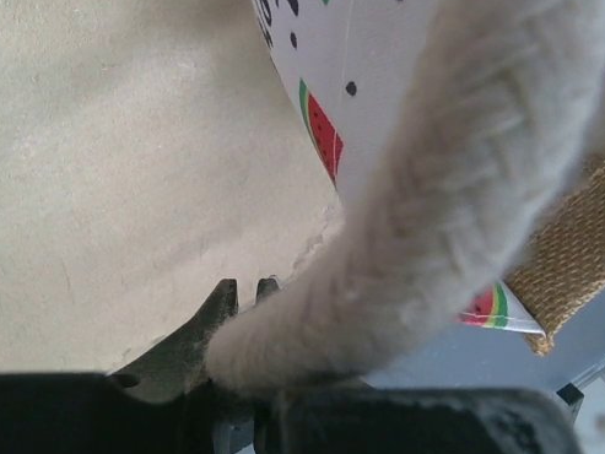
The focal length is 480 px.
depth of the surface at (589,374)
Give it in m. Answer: 0.835 metres
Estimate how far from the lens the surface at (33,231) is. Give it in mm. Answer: 215 millimetres
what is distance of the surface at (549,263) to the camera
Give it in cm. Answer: 16.6 centimetres
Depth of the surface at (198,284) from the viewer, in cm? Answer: 28.5 centimetres
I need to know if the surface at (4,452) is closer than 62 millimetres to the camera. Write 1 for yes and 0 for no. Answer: 1
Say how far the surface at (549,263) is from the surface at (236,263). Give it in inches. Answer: 6.9 inches
